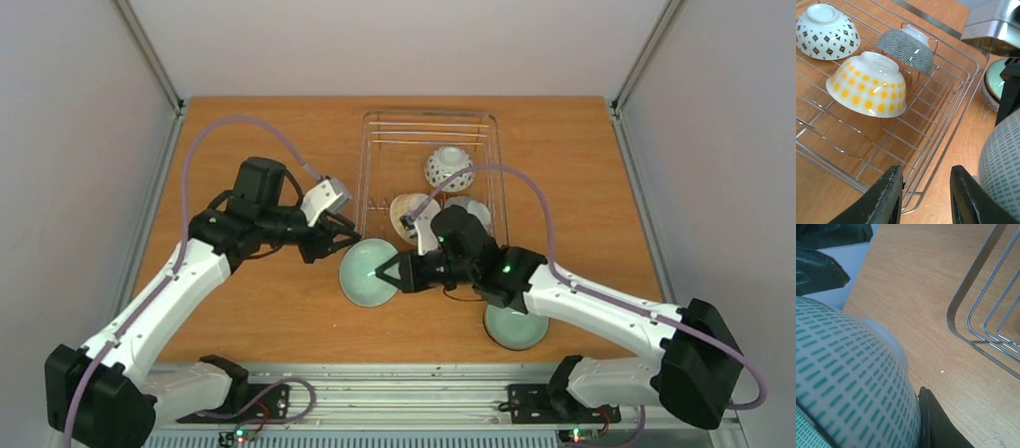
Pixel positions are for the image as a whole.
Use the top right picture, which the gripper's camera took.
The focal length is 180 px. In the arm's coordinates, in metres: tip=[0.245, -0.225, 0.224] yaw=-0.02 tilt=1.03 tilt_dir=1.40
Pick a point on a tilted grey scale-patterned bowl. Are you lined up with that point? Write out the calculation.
Tilted grey scale-patterned bowl: at (910, 47)
Spot straight below the gripper: (892, 206)
Gap right in the image ≈ -0.005 m, after correcting for the viewing angle (in raw pixels, the point is right of the landing spot)
Gap up in the image ≈ 0.215 m
Image right, in the arm's axes = (cos(yaw), sin(yaw)) = (cos(-0.02), sin(-0.02)) = (1.000, -0.020)
Image up, in the arm's axes = (-sin(yaw), cos(yaw)) = (0.020, 1.000)
Move = gap right * image right + gap up * image up = -0.005 * (1.000, -0.020) + 0.215 * (0.020, 1.000) = (-0.001, 0.215) m
Target = tip + move = (0.245, -0.225) + (-0.001, 0.215) = (0.244, -0.010) m
Distance to move = sqrt((-0.001)^2 + 0.215^2) = 0.215 m
Lined up (within 0.02 m)? 0.215 >= 0.02, so no
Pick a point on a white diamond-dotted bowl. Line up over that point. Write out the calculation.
White diamond-dotted bowl: at (824, 31)
Spot straight below the gripper: (892, 206)
Gap right in the image ≈ -0.151 m
Gap up in the image ≈ 0.259 m
Image right, in the arm's axes = (cos(yaw), sin(yaw)) = (cos(-0.02), sin(-0.02)) = (1.000, -0.020)
Image up, in the arm's axes = (-sin(yaw), cos(yaw)) = (0.020, 1.000)
Move = gap right * image right + gap up * image up = -0.151 * (1.000, -0.020) + 0.259 * (0.020, 1.000) = (-0.146, 0.262) m
Target = tip + move = (0.245, -0.225) + (-0.146, 0.262) = (0.099, 0.037) m
Distance to move = sqrt((-0.146)^2 + 0.262^2) = 0.300 m
Lined up before the move (within 0.02 m)? 0.300 >= 0.02, so no
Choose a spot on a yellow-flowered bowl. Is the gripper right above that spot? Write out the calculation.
Yellow-flowered bowl: at (868, 86)
Spot straight below the gripper: (892, 206)
Gap right in the image ≈ -0.053 m
Gap up in the image ≈ 0.124 m
Image right, in the arm's axes = (cos(yaw), sin(yaw)) = (cos(-0.02), sin(-0.02)) = (1.000, -0.020)
Image up, in the arm's axes = (-sin(yaw), cos(yaw)) = (0.020, 1.000)
Move = gap right * image right + gap up * image up = -0.053 * (1.000, -0.020) + 0.124 * (0.020, 1.000) = (-0.051, 0.125) m
Target = tip + move = (0.245, -0.225) + (-0.051, 0.125) = (0.194, -0.100) m
Distance to move = sqrt((-0.051)^2 + 0.125^2) = 0.135 m
Lined up (within 0.02 m)? 0.135 >= 0.02, so no
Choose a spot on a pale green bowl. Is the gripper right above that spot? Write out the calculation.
Pale green bowl: at (993, 81)
Spot straight below the gripper: (892, 206)
Gap right in the image ≈ 0.174 m
Gap up in the image ≈ 0.226 m
Image right, in the arm's axes = (cos(yaw), sin(yaw)) = (cos(-0.02), sin(-0.02)) = (1.000, -0.020)
Image up, in the arm's axes = (-sin(yaw), cos(yaw)) = (0.020, 1.000)
Move = gap right * image right + gap up * image up = 0.174 * (1.000, -0.020) + 0.226 * (0.020, 1.000) = (0.179, 0.223) m
Target = tip + move = (0.245, -0.225) + (0.179, 0.223) = (0.424, -0.002) m
Distance to move = sqrt(0.179^2 + 0.223^2) = 0.286 m
Lined up (within 0.02 m)? 0.286 >= 0.02, so no
